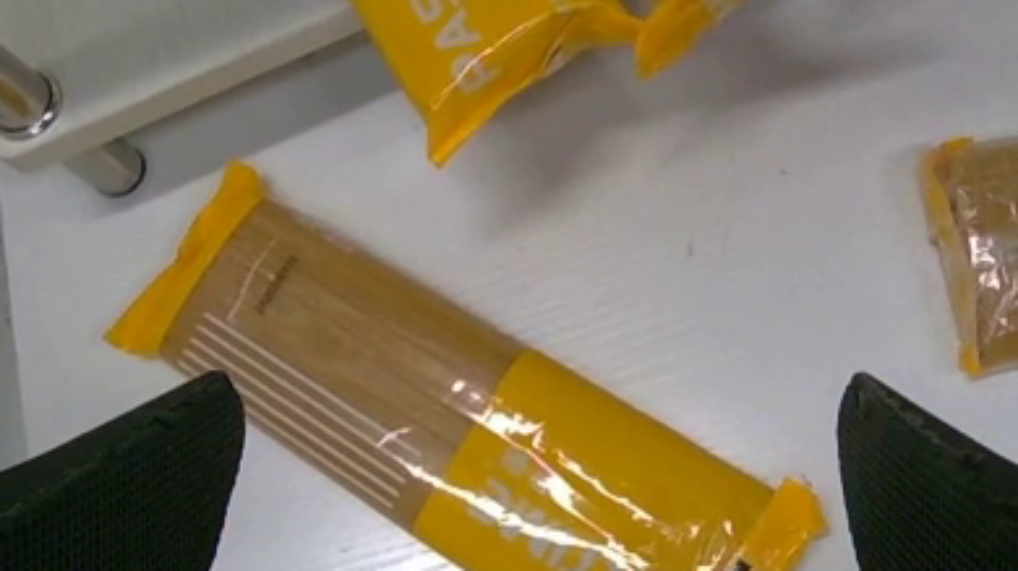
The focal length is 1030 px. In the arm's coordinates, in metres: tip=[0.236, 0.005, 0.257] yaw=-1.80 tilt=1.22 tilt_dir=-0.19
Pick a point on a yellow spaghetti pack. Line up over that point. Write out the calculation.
Yellow spaghetti pack: at (640, 546)
Spot straight below the gripper: (636, 534)
Error right in the picture ≈ 0.001 m
Error up in the picture ≈ -0.005 m
Picture right, in the arm's axes = (cos(yaw), sin(yaw)) = (cos(-1.80), sin(-1.80)) = (-0.227, -0.974)
Picture up, in the arm's axes = (-sin(yaw), cos(yaw)) = (0.974, -0.227)
Move = error right · picture right + error up · picture up = 0.001 · (-0.227, -0.974) + (-0.005) · (0.974, -0.227) = (-0.005, 0.000) m
New position = tip + move = (0.236, 0.005) + (-0.005, 0.000) = (0.231, 0.005) m
Length of the move = √((-0.005)² + 0.000²) = 0.005 m
Lined up to begin with (within 0.02 m)? 0.005 < 0.02, so yes
